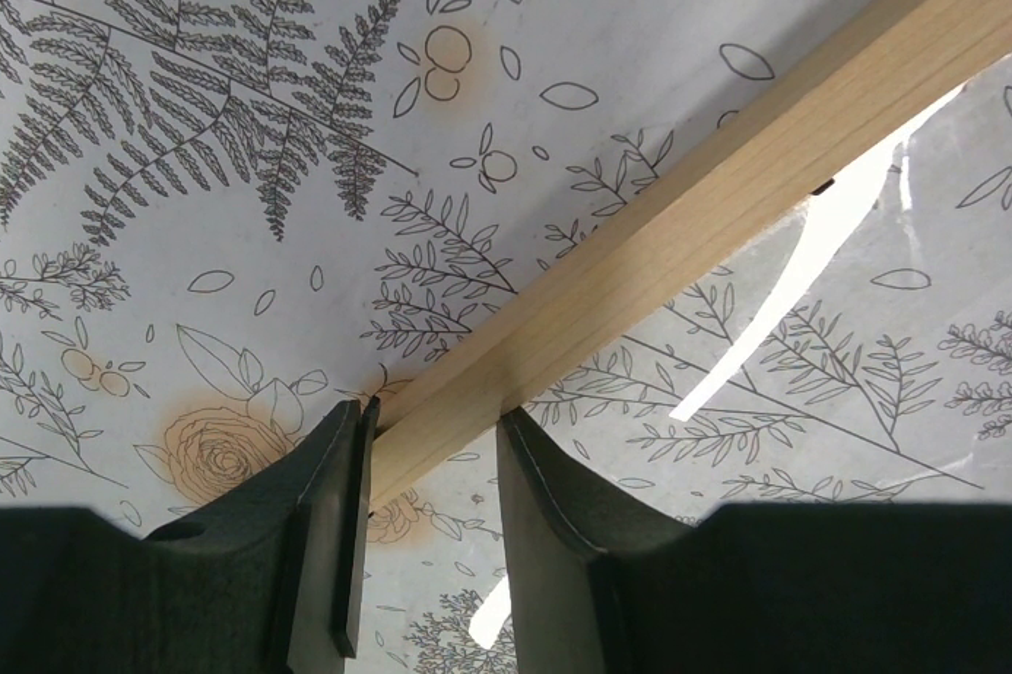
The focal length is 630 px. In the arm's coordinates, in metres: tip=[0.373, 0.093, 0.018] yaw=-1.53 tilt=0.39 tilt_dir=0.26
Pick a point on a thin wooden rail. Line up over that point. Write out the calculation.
Thin wooden rail: pixel (947, 21)
Where the gripper would land: (436, 409)
Error right in the picture: about 0.081 m
Error up in the picture: about 0.084 m
Picture right, in the arm's axes = (cos(yaw), sin(yaw)) = (cos(-1.53), sin(-1.53)) = (0.041, -0.999)
Picture up, in the arm's axes = (-sin(yaw), cos(yaw)) = (0.999, 0.041)
Move = error right * picture right + error up * picture up = 0.081 * (0.041, -0.999) + 0.084 * (0.999, 0.041) = (0.087, -0.077) m
New position = tip + move = (0.373, 0.093) + (0.087, -0.077) = (0.460, 0.016) m
Distance to move = sqrt(0.087^2 + (-0.077)^2) = 0.116 m
Already lined up (within 0.02 m)? 0.116 >= 0.02, so no
